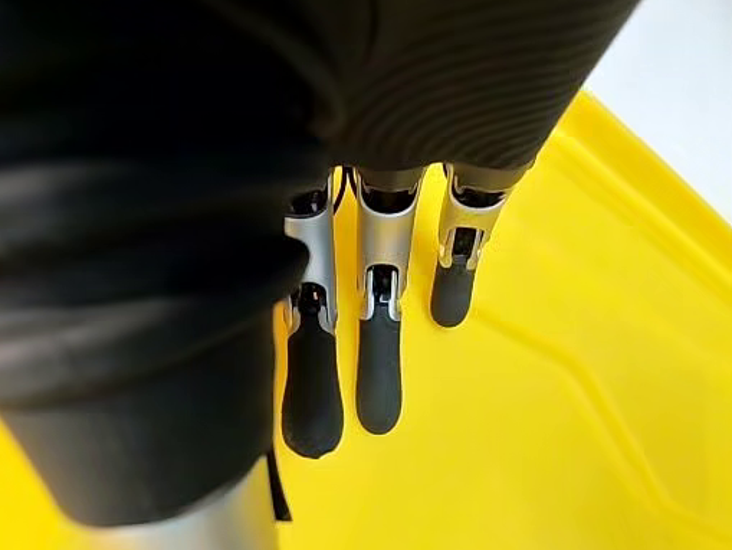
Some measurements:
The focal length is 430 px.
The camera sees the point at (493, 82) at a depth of 67 mm.
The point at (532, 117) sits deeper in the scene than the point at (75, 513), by 25 mm.
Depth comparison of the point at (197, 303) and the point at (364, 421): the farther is the point at (364, 421).
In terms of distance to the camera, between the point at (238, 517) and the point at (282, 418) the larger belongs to the point at (282, 418).
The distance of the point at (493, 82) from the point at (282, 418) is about 102 mm.
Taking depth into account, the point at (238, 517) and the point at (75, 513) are 21 mm apart.
